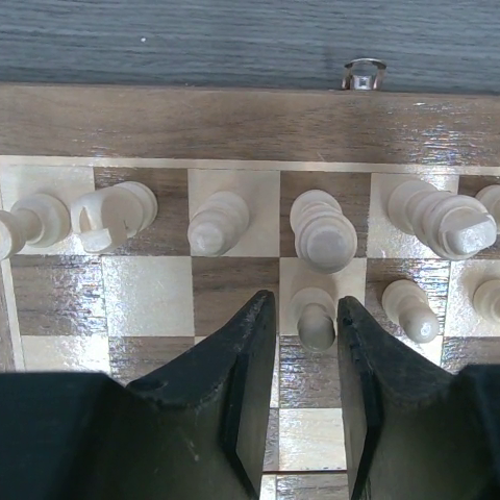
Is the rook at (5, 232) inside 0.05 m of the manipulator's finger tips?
No
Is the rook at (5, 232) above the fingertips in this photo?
Yes
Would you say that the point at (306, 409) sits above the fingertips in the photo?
No
